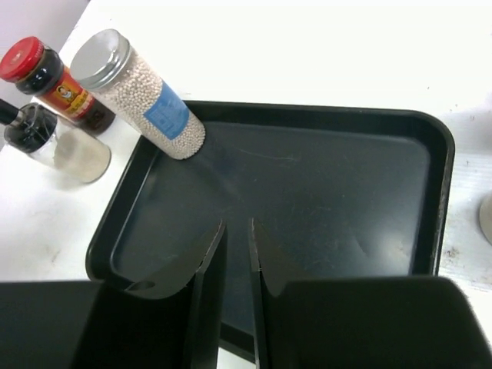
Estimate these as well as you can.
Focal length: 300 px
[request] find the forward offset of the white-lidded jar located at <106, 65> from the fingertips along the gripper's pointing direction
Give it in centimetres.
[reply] 16 cm
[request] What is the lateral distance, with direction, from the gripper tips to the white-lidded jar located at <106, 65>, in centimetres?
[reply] left 11 cm
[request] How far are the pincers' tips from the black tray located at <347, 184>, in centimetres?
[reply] 17 cm
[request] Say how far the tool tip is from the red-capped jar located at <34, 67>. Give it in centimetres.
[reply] 37 cm
